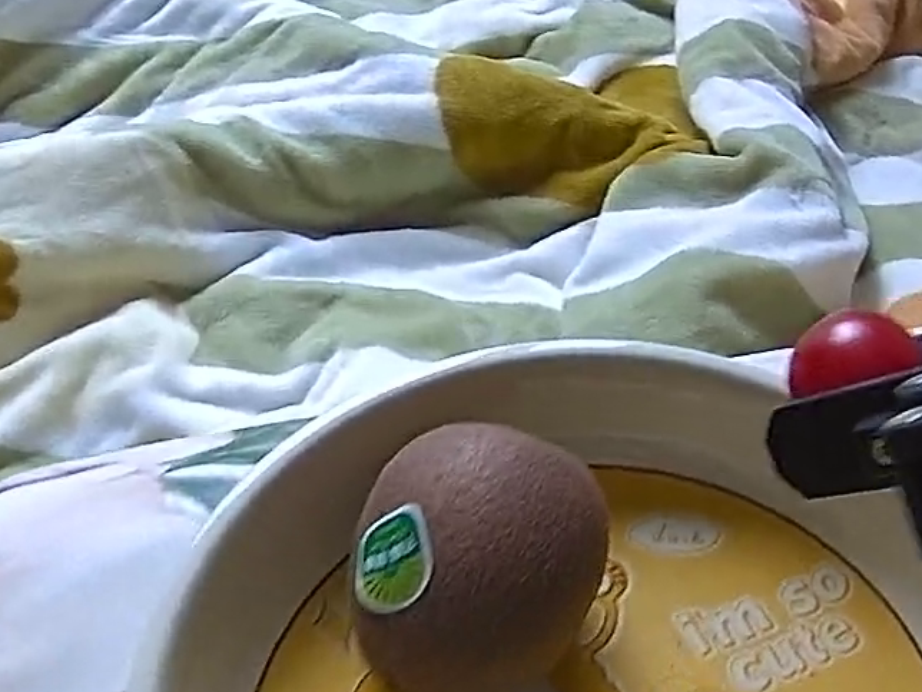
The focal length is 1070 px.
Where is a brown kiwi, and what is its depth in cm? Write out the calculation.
Position in the image: (513, 523)
Edges: (360, 516), (586, 613)
Apparent size = √((586 - 360)² + (613 - 516)²) = 246 px
Real size ≈ 4.9 cm
Distance from the camera = focal length · real size / apparent size = 1070 · 4.9 / 246 = 21.3 cm
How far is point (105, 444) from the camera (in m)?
0.524
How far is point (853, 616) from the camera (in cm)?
22.2
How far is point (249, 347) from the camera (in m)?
0.548
